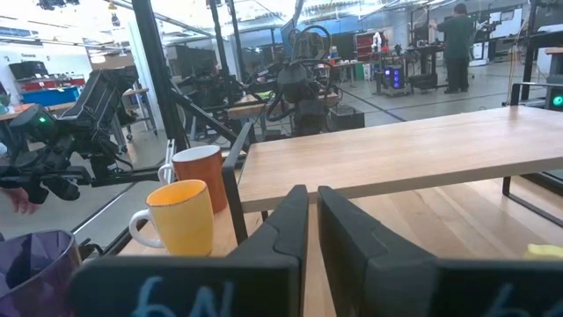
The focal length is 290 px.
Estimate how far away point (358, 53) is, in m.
4.111
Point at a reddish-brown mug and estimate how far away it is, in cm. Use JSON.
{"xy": [199, 166], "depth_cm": 51.1}
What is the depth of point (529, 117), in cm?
34.6
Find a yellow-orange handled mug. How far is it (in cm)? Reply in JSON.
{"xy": [180, 217], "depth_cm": 38.4}
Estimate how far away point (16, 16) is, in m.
3.447
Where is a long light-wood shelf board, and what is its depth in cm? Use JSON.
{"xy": [395, 158], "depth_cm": 29.4}
